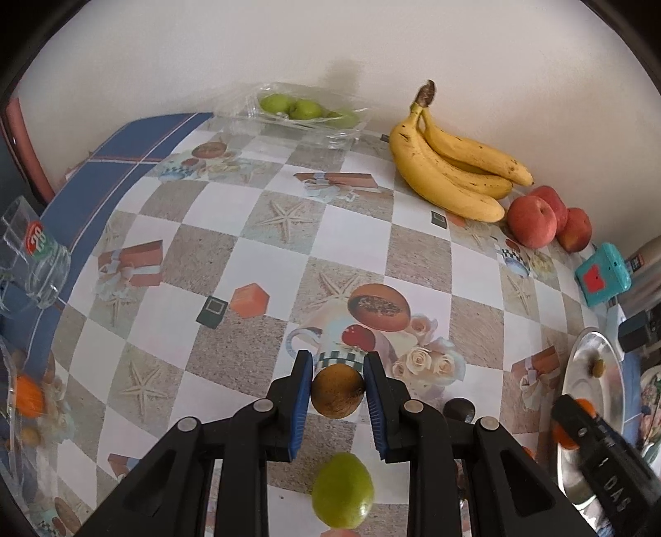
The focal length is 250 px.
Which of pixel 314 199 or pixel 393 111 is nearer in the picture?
pixel 314 199

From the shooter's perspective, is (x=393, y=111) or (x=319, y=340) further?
(x=393, y=111)

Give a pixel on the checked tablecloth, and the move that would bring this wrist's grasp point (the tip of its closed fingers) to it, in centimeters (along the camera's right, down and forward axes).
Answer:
[255, 251], offset (-6.8, -6.9, 8.0)

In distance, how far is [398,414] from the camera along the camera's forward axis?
7.4cm

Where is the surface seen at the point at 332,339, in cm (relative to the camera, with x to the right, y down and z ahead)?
(-0.2, 3.6, 18.8)

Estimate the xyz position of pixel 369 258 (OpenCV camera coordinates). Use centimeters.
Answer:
(3.0, -2.8, 22.3)

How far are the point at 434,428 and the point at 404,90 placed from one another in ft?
1.281

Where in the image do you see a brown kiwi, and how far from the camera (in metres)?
(337, 391), 0.103 metres

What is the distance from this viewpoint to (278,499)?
0.425 feet

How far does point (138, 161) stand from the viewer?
0.259 m

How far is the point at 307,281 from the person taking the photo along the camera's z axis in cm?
20.6

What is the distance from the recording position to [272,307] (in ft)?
0.632

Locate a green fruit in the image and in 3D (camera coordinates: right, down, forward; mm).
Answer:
[341, 489], at (4, 115, 114)

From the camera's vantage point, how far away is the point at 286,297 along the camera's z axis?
7.80 inches

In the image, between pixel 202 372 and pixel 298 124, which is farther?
pixel 298 124

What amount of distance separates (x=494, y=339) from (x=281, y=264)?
0.683ft

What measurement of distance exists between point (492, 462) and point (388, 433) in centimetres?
3.3

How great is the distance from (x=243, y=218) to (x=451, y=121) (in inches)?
12.65

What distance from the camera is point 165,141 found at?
0.929 ft

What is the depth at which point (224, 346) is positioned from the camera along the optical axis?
174 millimetres
